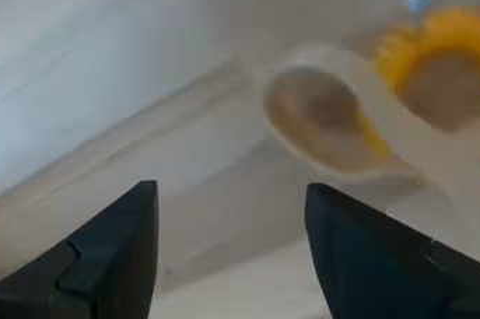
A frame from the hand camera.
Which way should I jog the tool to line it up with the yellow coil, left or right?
right
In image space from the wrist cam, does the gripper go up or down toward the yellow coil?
up
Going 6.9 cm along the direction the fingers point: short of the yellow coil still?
no
